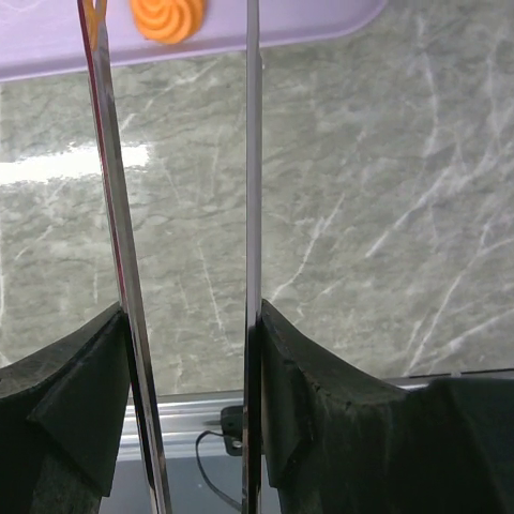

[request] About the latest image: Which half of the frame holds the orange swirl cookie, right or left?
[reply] left
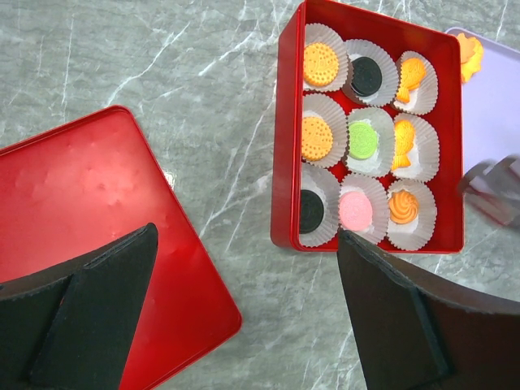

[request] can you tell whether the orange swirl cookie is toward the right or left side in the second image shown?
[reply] right
